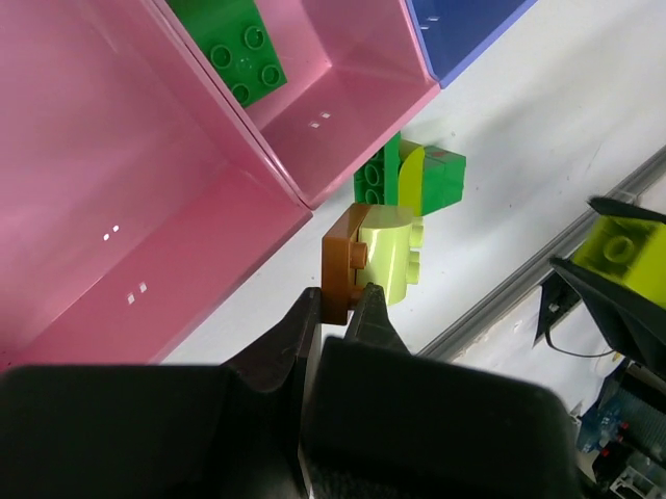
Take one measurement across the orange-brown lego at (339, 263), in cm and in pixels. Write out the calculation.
Actual size ≈ 1.5 cm
Edge pixels: (321, 262), (365, 265)
Apparent size = √((365 - 321)² + (265 - 262)²) = 44 px
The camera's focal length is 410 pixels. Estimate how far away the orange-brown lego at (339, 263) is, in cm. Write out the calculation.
Distance from the camera = focal length · actual size / apparent size = 410 · 1.5 / 44 = 14.0 cm
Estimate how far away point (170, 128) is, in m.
0.18
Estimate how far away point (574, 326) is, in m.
0.61
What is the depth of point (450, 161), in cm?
25.5
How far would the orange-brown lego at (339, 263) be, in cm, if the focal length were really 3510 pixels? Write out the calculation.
Distance from the camera = focal length · actual size / apparent size = 3510 · 1.5 / 44 = 119.7 cm
